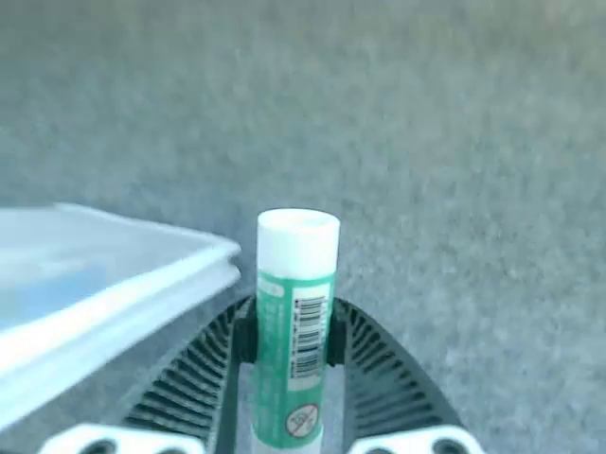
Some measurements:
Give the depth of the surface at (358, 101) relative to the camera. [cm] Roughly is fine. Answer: 30 centimeters.
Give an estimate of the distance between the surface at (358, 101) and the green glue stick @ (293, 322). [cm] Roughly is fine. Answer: That's roughly 22 centimeters.
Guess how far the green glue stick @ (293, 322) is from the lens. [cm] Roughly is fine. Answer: That's 12 centimeters.
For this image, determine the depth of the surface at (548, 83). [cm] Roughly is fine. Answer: Around 29 centimeters.
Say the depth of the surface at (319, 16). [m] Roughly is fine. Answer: The surface at (319, 16) sits about 0.35 meters away.
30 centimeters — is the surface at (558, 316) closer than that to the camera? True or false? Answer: True.
